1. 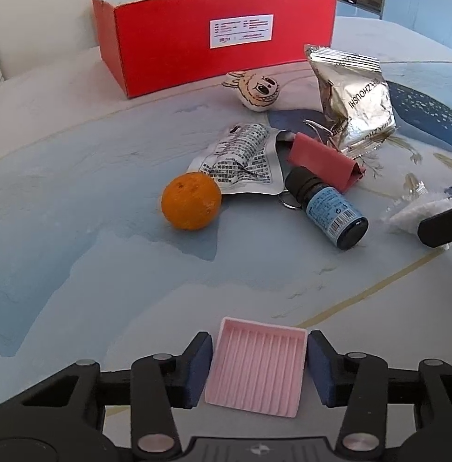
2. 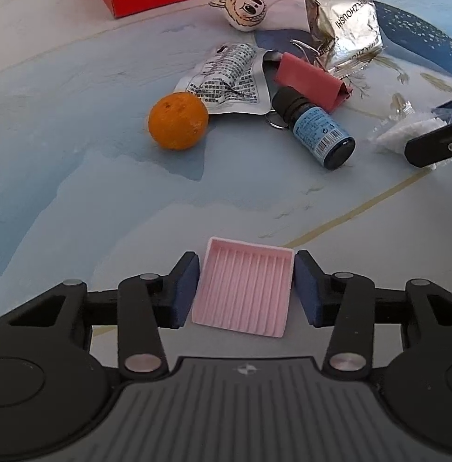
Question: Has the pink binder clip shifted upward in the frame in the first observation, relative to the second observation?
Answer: no

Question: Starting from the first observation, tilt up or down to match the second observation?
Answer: down

